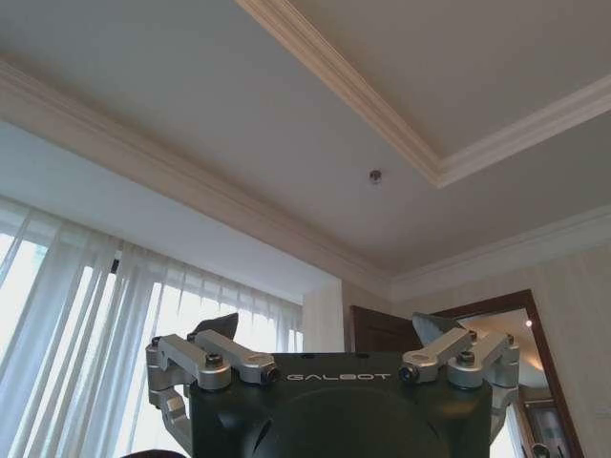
Of the two, the surface at (354,298) and the surface at (296,21), the one nearest the camera is the surface at (296,21).
The camera sees the surface at (443,22) at a depth of 5.0 ft.
Taking depth into account, the surface at (573,166) and the surface at (443,22) are 3.8 ft apart.
The surface at (397,59) appears at a camera distance of 5.5 ft.
The scene depth at the surface at (573,166) is 6.7 ft.
When the surface at (81,439) and the surface at (143,110) are compared by camera distance, the farther is the surface at (81,439).
A string stretched from the surface at (397,59) to the surface at (143,110) would measure 4.0 ft.
